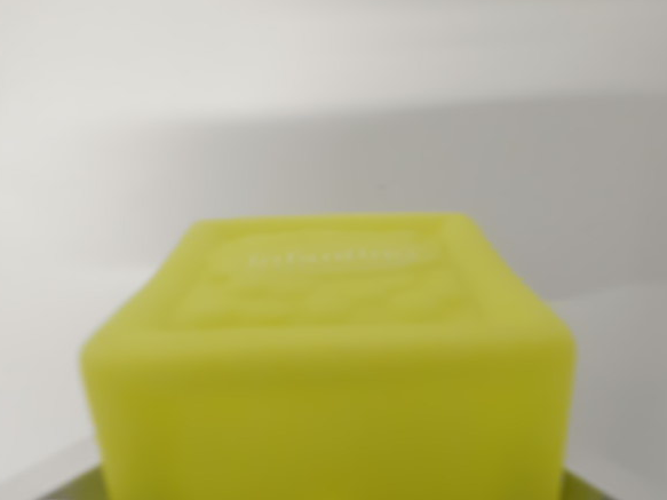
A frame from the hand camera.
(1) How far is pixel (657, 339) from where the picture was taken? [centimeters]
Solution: 18.5
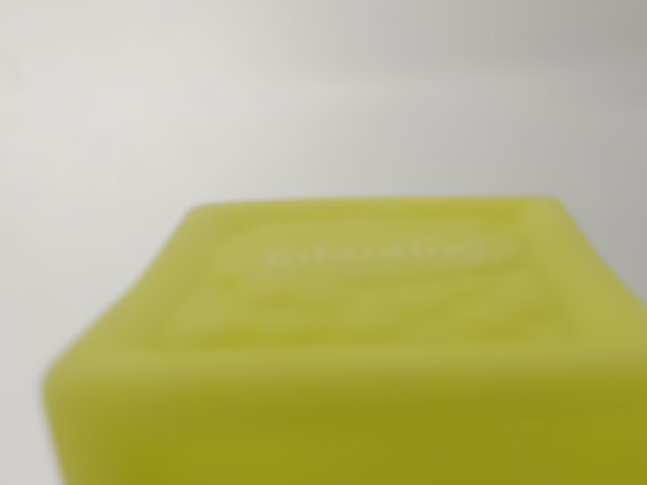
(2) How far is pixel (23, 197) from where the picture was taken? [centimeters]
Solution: 38.6
